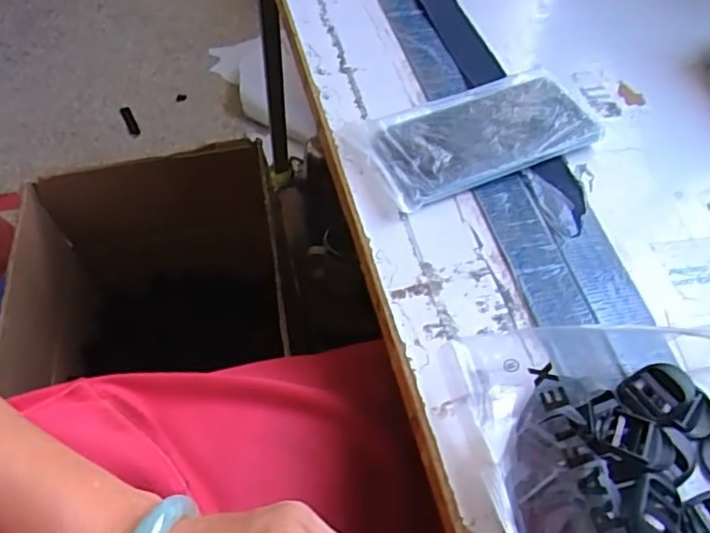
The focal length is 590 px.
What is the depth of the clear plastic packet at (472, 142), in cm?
45.9
